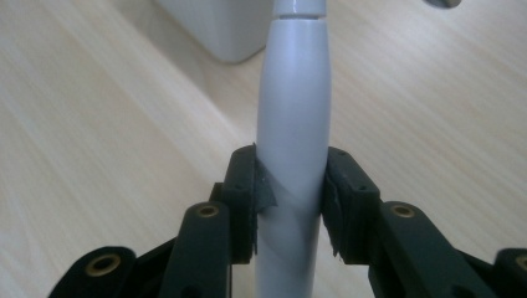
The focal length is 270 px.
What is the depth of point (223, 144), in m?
0.230
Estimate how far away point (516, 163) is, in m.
0.235
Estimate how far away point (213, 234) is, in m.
0.061
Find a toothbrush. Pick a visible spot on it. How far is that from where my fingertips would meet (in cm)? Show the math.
Where the fingertips would meet: at (284, 164), depth ≈ 11.2 cm
Toothbrush: at (295, 83), depth ≈ 8.2 cm
Ahead = object depth - fingertip depth = 8.2 - 11.2 = -3.0 cm
Right of the fingertips ≈ 0.1 cm
Down from the fingertips ≈ -2.6 cm
Straight-line distance = √(ahead² + right² + down²) = √((-3.0)² + 0.1² + (-2.6)²) = 4.0 cm
